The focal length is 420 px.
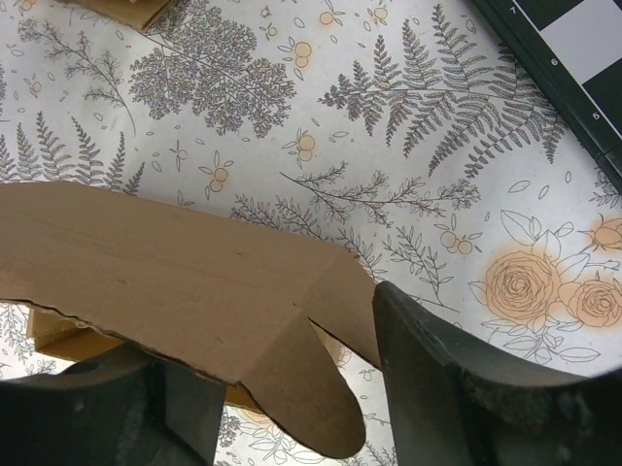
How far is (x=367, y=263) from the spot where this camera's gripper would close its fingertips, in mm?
116

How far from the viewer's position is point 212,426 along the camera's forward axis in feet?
0.369

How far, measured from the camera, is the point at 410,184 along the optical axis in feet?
0.836

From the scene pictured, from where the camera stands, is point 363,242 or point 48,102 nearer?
point 363,242

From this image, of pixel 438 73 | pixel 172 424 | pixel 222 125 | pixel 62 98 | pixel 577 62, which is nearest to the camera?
pixel 172 424

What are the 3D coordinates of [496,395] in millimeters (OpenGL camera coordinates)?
(24, -21, -54)

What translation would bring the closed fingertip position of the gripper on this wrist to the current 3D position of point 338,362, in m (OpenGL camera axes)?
(0.019, -0.061, -0.112)

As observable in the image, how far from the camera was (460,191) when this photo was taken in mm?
249

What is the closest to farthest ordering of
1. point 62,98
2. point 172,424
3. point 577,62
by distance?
point 172,424
point 577,62
point 62,98

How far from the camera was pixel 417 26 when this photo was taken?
0.255 meters

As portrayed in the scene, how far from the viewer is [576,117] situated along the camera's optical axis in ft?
0.717

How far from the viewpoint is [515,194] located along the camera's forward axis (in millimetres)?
243

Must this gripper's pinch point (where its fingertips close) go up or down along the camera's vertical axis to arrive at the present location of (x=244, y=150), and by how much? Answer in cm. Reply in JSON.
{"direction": "up", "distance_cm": 7.4}

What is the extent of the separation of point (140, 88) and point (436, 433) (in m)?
0.291

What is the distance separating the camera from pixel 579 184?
0.775 ft

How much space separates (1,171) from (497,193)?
1.155 feet

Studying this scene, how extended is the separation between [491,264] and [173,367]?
0.209 m

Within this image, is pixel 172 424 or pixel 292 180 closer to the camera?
pixel 172 424

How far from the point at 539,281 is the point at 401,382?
17.2 centimetres

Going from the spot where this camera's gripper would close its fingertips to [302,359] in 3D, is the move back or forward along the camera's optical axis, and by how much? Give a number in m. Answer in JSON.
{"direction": "back", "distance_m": 0.037}

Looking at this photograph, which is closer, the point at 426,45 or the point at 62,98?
the point at 426,45

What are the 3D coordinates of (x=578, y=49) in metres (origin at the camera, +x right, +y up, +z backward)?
(0.139, 0.095, -0.218)

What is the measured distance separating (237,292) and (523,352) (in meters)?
0.192

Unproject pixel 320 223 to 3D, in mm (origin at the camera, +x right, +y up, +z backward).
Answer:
(6, 6, -265)

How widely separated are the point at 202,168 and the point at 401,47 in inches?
5.83

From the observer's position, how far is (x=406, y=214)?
0.255 meters

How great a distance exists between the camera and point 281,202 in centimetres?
27.1
